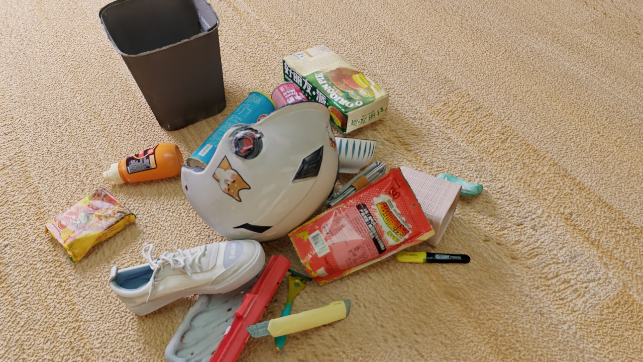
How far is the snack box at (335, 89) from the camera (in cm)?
98.9
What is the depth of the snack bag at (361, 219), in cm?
72.9
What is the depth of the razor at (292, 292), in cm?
71.5
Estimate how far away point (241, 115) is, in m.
0.881
